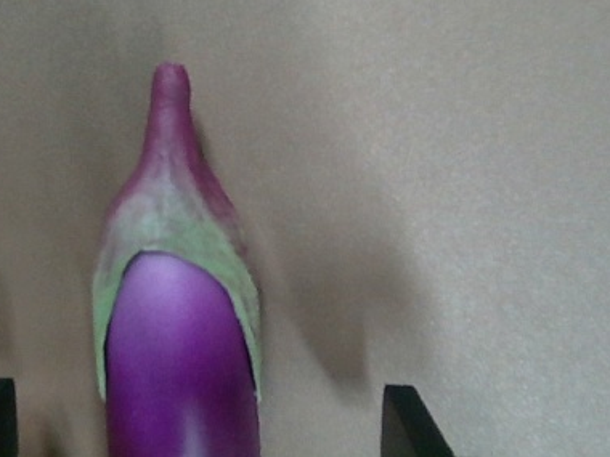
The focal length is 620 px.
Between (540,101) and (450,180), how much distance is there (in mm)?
28

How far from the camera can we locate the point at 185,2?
14.6 centimetres

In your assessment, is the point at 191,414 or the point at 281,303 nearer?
the point at 191,414

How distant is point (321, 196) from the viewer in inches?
6.13

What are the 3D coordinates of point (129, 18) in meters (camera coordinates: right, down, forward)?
(-0.043, -0.052, 0.146)

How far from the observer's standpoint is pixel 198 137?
0.15 m

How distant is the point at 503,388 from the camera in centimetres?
16.6

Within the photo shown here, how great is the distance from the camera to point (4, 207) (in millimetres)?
154

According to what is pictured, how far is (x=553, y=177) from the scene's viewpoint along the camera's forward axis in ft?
0.51

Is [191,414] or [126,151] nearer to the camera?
[191,414]

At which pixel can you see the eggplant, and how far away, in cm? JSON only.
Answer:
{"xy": [178, 371], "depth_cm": 12.2}

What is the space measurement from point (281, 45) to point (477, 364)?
0.308 feet

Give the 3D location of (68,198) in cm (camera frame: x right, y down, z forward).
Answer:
(-6.1, -0.8, 15.4)

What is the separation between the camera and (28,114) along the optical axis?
150mm

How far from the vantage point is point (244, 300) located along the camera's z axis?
13.4cm

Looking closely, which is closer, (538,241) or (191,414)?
(191,414)

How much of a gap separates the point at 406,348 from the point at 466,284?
0.072ft

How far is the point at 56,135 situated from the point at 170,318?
0.06 m
